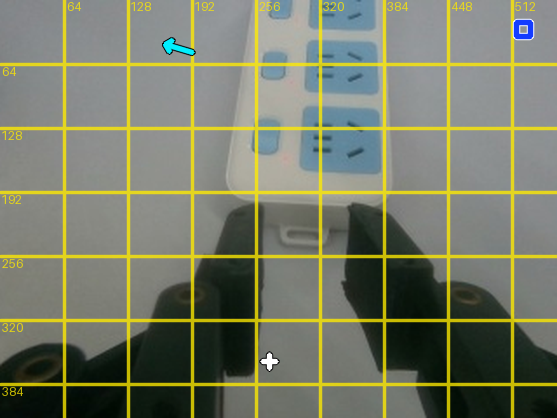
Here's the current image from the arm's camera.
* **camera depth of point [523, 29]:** 23.3 cm
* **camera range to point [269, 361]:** 15.7 cm
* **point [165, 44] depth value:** 23.1 cm
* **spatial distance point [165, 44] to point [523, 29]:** 22.0 cm
